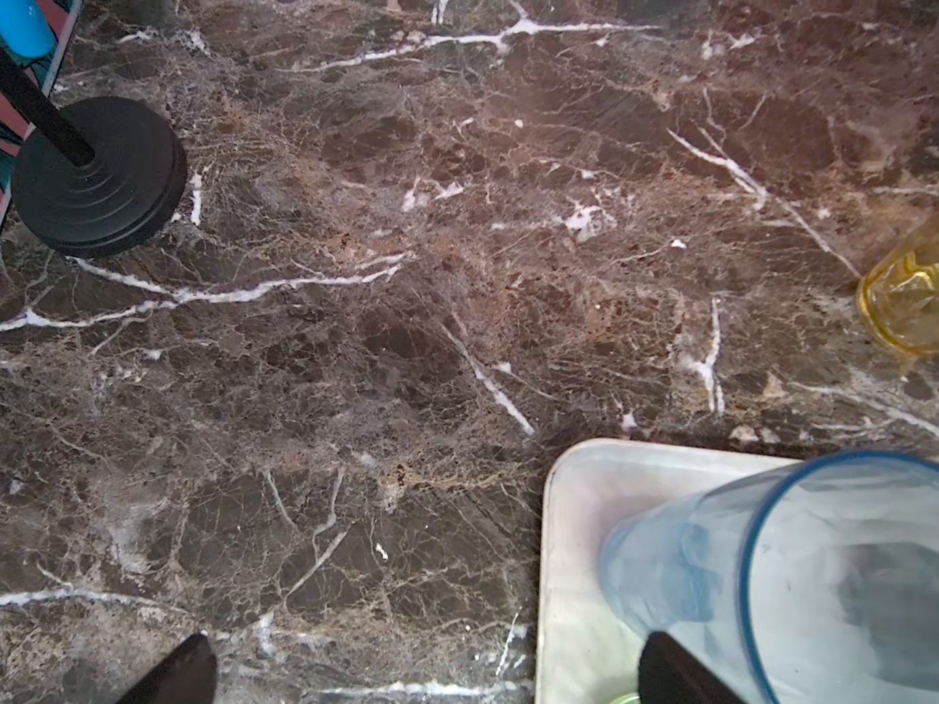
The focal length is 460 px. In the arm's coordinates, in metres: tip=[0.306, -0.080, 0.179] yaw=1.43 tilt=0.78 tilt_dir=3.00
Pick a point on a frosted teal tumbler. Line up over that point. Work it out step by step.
Frosted teal tumbler: at (929, 646)
Spot straight below the gripper: (423, 592)
Offset right in the image ≈ 0.156 m
Offset up in the image ≈ -0.007 m
Image right, in the arm's axes = (cos(yaw), sin(yaw)) = (cos(1.43), sin(1.43)) = (0.140, 0.990)
Image up, in the arm's axes = (-sin(yaw), cos(yaw)) = (-0.990, 0.140)
Move = offset right * image right + offset up * image up = 0.156 * (0.140, 0.990) + (-0.007) * (-0.990, 0.140) = (0.029, 0.153) m
Target = tip + move = (0.306, -0.080) + (0.029, 0.153) = (0.335, 0.073) m
Length of the move = sqrt(0.029^2 + 0.153^2) = 0.156 m
Already lined up (within 0.02 m)? 0.156 >= 0.02, so no
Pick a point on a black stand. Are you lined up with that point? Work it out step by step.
Black stand: at (97, 189)
Spot straight below the gripper: (423, 592)
Offset right in the image ≈ -0.210 m
Offset up in the image ≈ 0.231 m
Image right, in the arm's axes = (cos(yaw), sin(yaw)) = (cos(1.43), sin(1.43)) = (0.140, 0.990)
Image up, in the arm's axes = (-sin(yaw), cos(yaw)) = (-0.990, 0.140)
Move = offset right * image right + offset up * image up = -0.210 * (0.140, 0.990) + 0.231 * (-0.990, 0.140) = (-0.258, -0.176) m
Target = tip + move = (0.306, -0.080) + (-0.258, -0.176) = (0.048, -0.256) m
Length of the move = sqrt((-0.258)^2 + (-0.176)^2) = 0.312 m
Lined up (within 0.02 m)? 0.312 >= 0.02, so no
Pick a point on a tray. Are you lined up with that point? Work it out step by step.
Tray: at (611, 479)
Spot straight below the gripper: (423, 592)
Offset right in the image ≈ 0.107 m
Offset up in the image ≈ 0.057 m
Image right, in the arm's axes = (cos(yaw), sin(yaw)) = (cos(1.43), sin(1.43)) = (0.140, 0.990)
Image up, in the arm's axes = (-sin(yaw), cos(yaw)) = (-0.990, 0.140)
Move = offset right * image right + offset up * image up = 0.107 * (0.140, 0.990) + 0.057 * (-0.990, 0.140) = (-0.041, 0.114) m
Target = tip + move = (0.306, -0.080) + (-0.041, 0.114) = (0.265, 0.034) m
Length of the move = sqrt((-0.041)^2 + 0.114^2) = 0.121 m
Lined up (within 0.02 m)? 0.121 >= 0.02, so no
